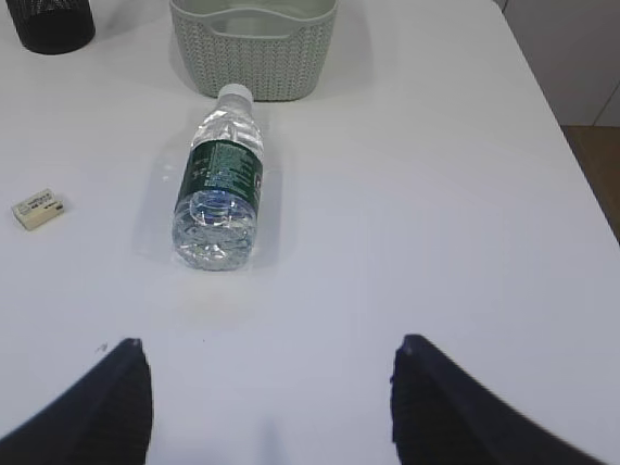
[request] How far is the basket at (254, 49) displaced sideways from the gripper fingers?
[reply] 0.6 centimeters to the left.
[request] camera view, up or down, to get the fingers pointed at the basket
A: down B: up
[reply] B
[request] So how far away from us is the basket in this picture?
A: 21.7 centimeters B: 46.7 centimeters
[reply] B
